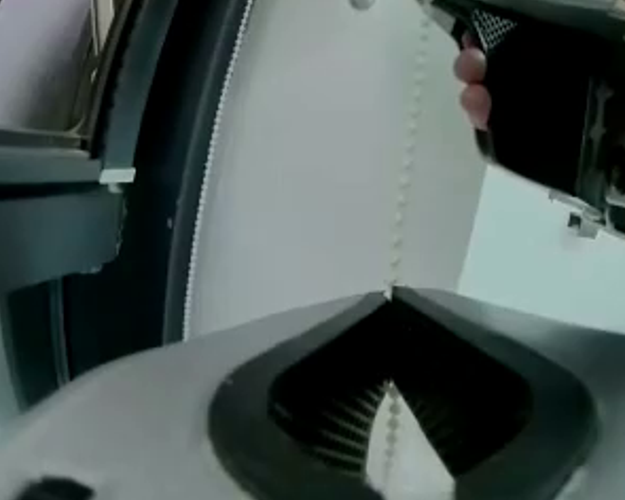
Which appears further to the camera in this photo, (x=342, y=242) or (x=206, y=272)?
(x=206, y=272)

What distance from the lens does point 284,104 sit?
244 mm

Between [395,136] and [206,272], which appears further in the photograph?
[206,272]

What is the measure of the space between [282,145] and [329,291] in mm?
126

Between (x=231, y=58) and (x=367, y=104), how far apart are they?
12.4cm

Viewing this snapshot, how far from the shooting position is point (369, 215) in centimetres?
24.7

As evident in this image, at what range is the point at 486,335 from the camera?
7.9 cm

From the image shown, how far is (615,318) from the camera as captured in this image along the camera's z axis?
1459 millimetres

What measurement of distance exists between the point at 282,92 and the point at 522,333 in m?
0.24

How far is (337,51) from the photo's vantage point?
0.724 ft

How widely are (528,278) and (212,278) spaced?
5.842 feet

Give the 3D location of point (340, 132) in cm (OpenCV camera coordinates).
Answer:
(2.0, -9.1, 23.7)

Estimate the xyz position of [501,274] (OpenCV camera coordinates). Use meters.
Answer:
(0.997, 0.182, 1.587)

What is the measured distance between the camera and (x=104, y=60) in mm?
194

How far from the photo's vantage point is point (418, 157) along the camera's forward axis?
0.23 metres

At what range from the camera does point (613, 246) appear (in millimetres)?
1383

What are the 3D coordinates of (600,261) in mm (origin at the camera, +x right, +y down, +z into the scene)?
(1598, 188, 1426)

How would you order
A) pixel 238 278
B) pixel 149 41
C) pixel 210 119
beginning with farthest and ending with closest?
1. pixel 238 278
2. pixel 210 119
3. pixel 149 41

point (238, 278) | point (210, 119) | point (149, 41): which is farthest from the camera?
point (238, 278)

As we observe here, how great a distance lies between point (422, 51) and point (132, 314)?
342mm

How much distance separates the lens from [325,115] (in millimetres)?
237

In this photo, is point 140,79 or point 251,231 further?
point 251,231

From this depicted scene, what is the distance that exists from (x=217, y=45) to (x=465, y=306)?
24.7 centimetres
